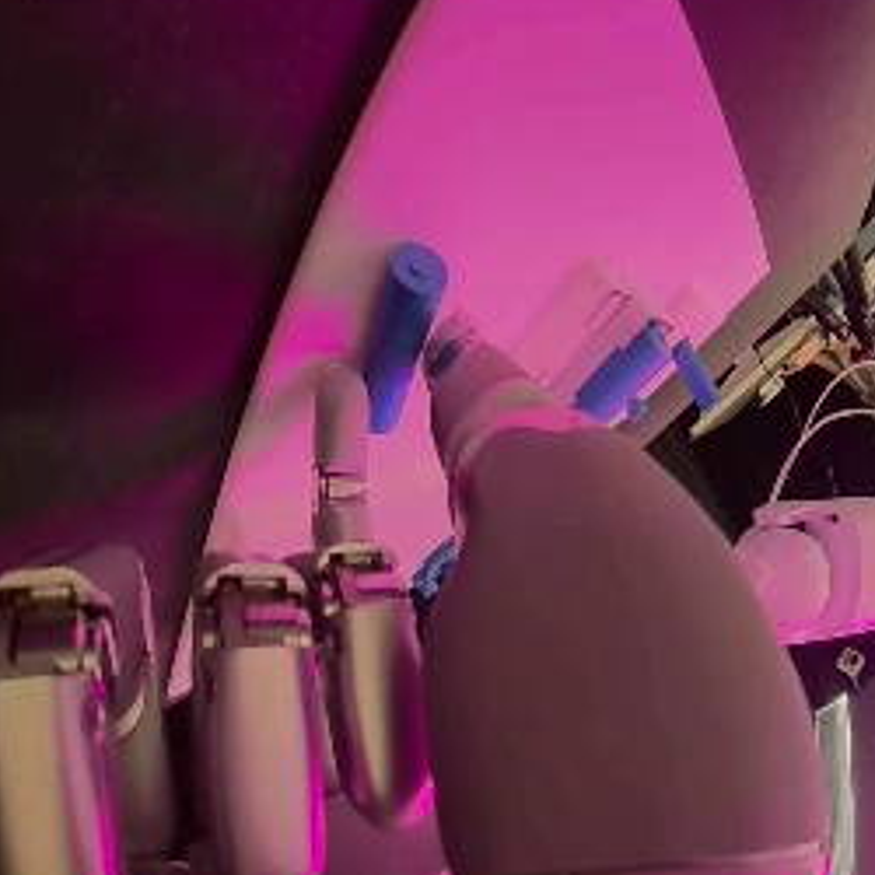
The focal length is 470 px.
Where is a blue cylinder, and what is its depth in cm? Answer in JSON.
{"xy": [414, 281], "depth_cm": 10.9}
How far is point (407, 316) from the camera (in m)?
0.115
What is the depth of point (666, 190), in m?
0.148
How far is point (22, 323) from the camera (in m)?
0.068
